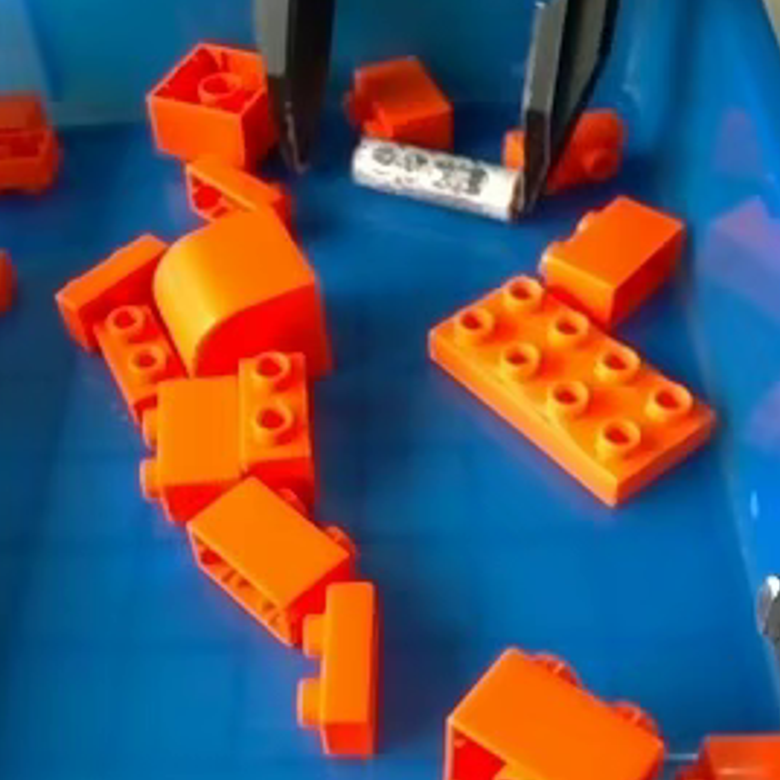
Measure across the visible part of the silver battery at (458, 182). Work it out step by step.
True size: about 4.5 cm
Opposite edges: (353, 158), (517, 196)
Apparent size = sqrt((517 - 353)^2 + (196 - 158)^2) = 168 px
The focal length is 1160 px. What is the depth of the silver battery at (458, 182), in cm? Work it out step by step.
Depth = focal length * true size / apparent size = 1160 * 4.5 / 168 = 31.1 cm
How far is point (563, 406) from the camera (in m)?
0.244
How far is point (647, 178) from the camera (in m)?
0.300
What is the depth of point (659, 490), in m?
0.243
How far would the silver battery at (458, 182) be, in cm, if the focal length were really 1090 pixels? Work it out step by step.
Depth = focal length * true size / apparent size = 1090 * 4.5 / 168 = 29.2 cm
